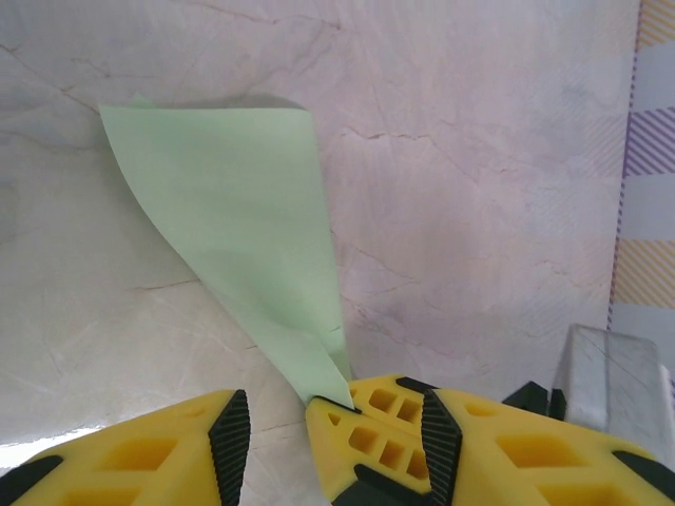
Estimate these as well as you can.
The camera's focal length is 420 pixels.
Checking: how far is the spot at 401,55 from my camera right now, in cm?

22.2 centimetres from the camera.

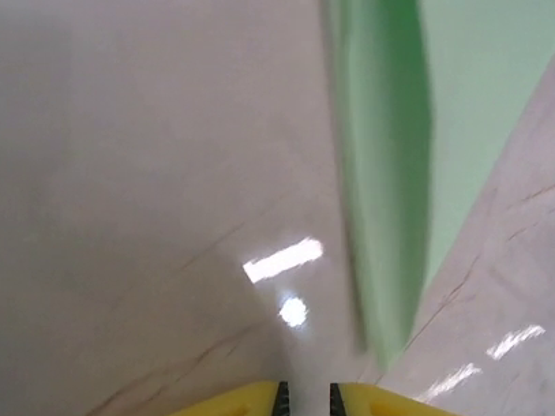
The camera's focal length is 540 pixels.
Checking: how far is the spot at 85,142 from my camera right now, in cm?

7.3 centimetres from the camera.

